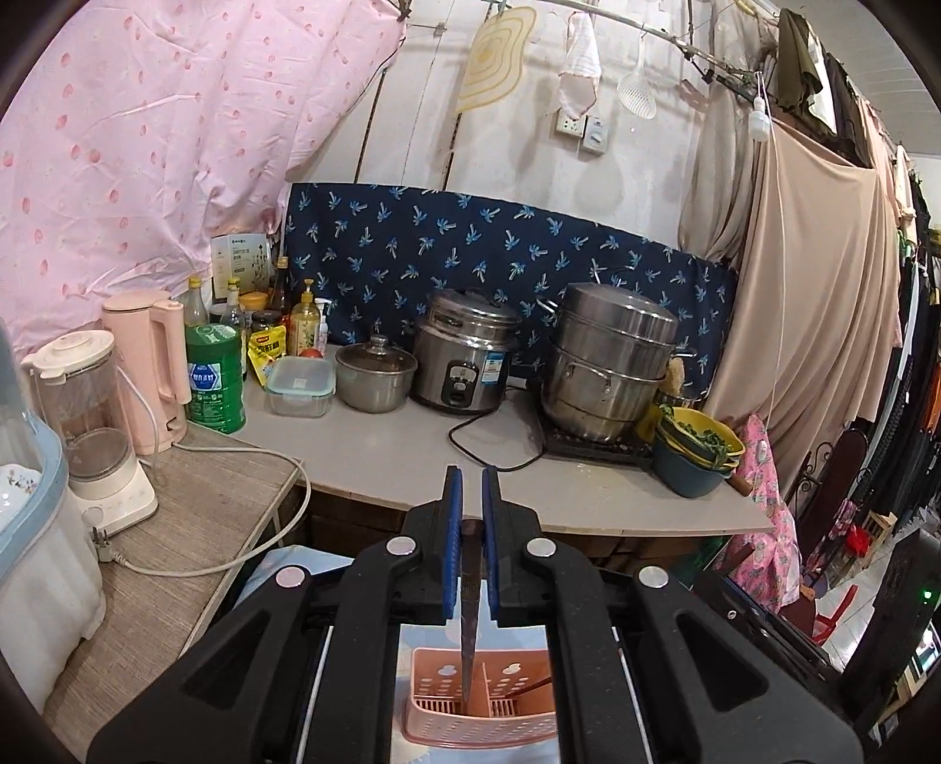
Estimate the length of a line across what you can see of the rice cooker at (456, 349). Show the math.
Actual size ≈ 22.4 cm
Edges: (414, 343), (510, 358)
Size in the image = √((510 − 414)² + (358 − 343)²) = 97 px
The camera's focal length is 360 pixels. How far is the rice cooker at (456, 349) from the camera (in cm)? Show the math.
Depth = focal length × actual size ÷ size in the image = 360 × 22.4 ÷ 97 = 83.1 cm
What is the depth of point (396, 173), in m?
0.98
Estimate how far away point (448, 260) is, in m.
0.99
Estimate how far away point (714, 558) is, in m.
0.76
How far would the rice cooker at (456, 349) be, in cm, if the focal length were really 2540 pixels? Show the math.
Depth = focal length × actual size ÷ size in the image = 2540 × 22.4 ÷ 97 = 586.6 cm
